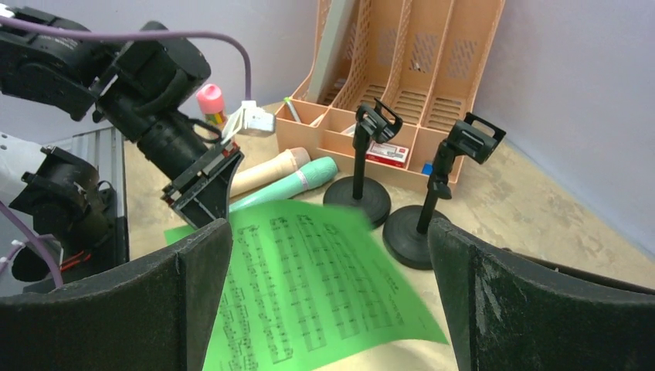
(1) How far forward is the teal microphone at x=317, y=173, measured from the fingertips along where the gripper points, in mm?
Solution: About 294 mm.
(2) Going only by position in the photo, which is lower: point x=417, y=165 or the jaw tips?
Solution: The jaw tips.
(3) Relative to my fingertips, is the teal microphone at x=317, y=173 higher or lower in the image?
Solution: Higher.
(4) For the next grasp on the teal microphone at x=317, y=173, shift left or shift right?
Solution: Left.
